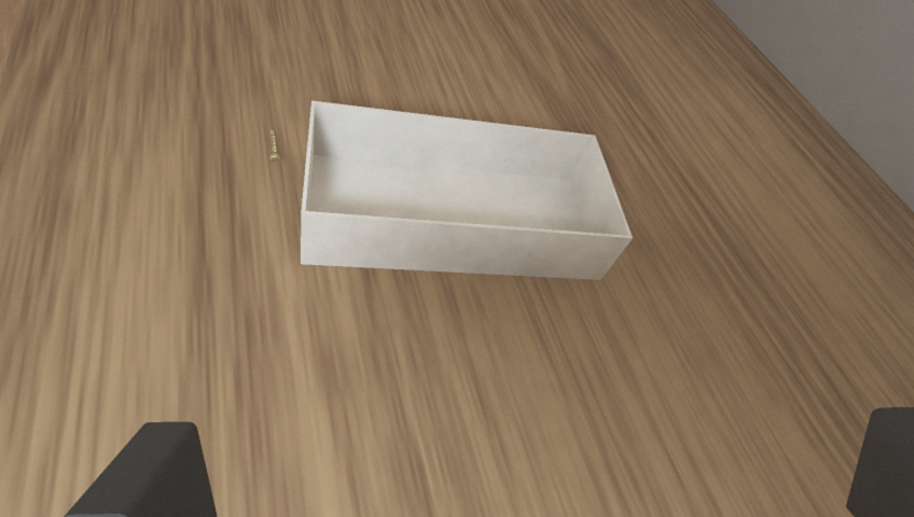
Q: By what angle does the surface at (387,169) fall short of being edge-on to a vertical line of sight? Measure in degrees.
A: 90
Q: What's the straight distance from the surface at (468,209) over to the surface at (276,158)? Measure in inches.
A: 5.5
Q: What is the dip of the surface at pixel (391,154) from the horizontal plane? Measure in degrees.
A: 90
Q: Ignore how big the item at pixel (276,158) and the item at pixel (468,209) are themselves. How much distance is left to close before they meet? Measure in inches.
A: 0.8
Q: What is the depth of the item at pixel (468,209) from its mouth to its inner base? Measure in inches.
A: 1.8
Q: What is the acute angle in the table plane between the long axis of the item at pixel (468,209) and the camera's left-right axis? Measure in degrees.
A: 6
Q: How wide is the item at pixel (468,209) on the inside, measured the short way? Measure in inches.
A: 3.7
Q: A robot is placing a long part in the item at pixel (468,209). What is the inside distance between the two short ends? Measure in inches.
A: 8.0
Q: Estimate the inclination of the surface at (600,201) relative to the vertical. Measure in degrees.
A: 0
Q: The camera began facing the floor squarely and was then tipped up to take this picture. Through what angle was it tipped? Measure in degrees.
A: 39
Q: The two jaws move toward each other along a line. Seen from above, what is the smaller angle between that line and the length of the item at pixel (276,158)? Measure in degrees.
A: 75
